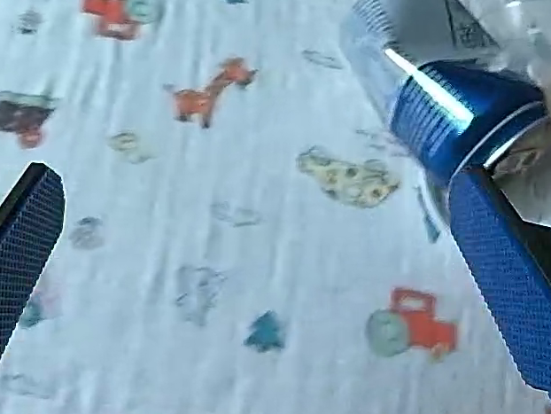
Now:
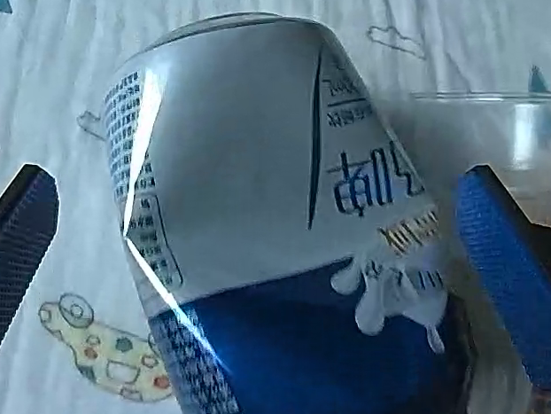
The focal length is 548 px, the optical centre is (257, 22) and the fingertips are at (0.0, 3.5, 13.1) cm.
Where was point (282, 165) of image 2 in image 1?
[440, 24]
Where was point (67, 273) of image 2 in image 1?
[312, 136]
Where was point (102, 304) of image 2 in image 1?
[337, 149]
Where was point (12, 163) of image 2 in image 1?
[267, 79]
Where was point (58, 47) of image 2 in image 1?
[280, 19]
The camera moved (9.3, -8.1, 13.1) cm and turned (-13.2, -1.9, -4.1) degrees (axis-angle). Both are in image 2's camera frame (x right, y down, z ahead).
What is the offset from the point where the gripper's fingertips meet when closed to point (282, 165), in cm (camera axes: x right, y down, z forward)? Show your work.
Match in image 1: (440, 24)
Lens distortion: small
Corrected for the turn = (440, 24) rotated by (13.2, 1.9, 4.1) degrees = (469, -91)
Disparity in y = -91 − 165 = -256 px
Pixels from centre = -91 − 22 = -113 px
Depth = (focal length × move down − pixels from centre × move ahead) ÷ disparity = (548 × (-8.1) − (-113) × 13.1) ÷ (-256) = (-4438.8 − (-1480.3)) ÷ (-256) = -2958.5 ÷ (-256) = 11.6 cm
Right of the camera = (x − centre x) × depth ÷ focal length = (282 − 257) × 11.6 ÷ 548 = 0.5 cm
Down from the camera = (y − centre y) × depth ÷ focal length = (165 − 22) × 11.6 ÷ 548 = 3.0 cm
Offset = (right, down, depth) − fingertips = (0.5, 3.0, 11.6) − (0.0, 3.5, 13.1) = (0.5, -0.5, -1.5) cm
Between the fingers? yes
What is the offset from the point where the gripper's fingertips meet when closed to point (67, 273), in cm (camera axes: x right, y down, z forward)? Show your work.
Match in image 1: (312, 136)
Lens distortion: too large to triangulate
Depth ≈ 14.7 cm
Right of the camera ≈ -5.8 cm
Down from the camera ≈ 7.6 cm
Offset = (right, down, depth) − fingertips = (-5.8, 7.6, 14.7) − (0.0, 3.5, 13.1) = (-5.8, 4.1, 1.6) cm
Between the fingers? no
